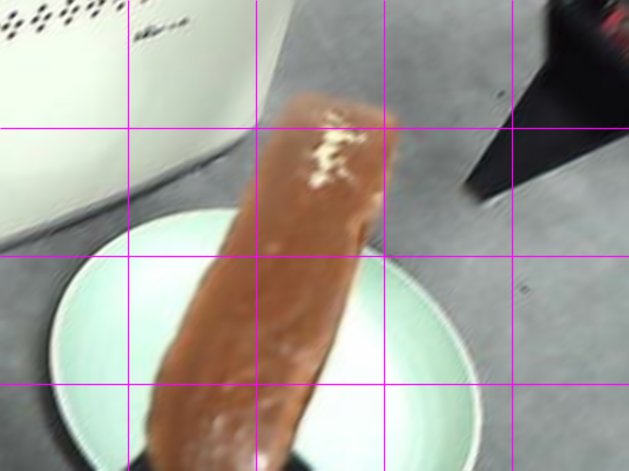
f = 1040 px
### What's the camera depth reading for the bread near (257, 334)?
around 4.4 inches

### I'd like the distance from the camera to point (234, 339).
around 4.4 inches

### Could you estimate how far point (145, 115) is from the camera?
around 19.7 inches

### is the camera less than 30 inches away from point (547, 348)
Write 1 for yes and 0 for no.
1

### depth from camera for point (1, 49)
around 15.9 inches

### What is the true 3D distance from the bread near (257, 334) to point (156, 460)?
around 0.7 inches

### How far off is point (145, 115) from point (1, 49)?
around 4.2 inches

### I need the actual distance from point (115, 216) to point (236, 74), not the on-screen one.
around 3.9 inches

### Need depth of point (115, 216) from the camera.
around 21.5 inches

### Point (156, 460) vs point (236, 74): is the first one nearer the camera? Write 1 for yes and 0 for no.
1

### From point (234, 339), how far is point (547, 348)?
around 18.7 inches

